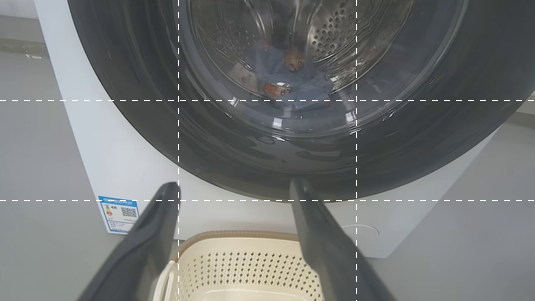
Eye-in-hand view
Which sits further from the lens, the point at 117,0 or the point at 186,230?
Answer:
the point at 186,230
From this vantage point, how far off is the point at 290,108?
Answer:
14.1 inches
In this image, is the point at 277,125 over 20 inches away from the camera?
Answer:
no
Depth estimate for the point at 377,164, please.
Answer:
13.6 inches
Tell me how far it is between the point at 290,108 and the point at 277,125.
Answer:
1.2 inches
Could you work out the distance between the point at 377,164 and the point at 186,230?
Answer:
12.5 inches
